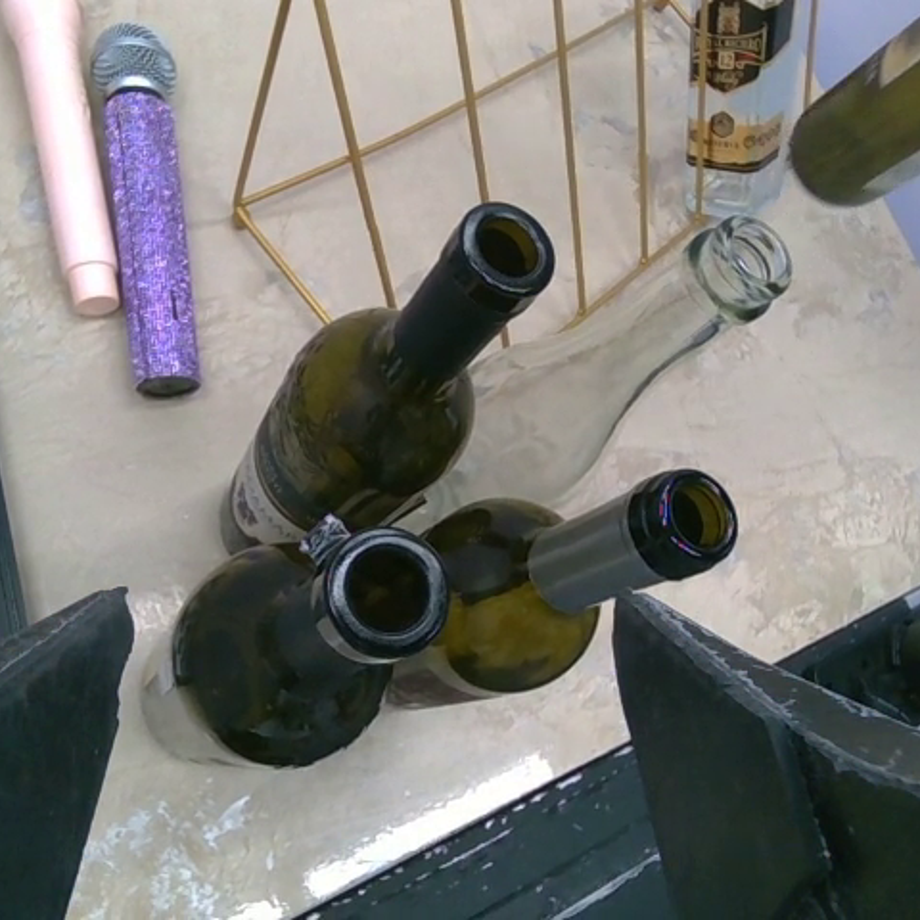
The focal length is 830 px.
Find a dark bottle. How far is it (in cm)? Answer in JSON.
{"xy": [225, 713], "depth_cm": 25.4}
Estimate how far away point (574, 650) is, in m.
0.296
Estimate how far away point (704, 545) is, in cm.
21.7
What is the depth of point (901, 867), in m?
0.067
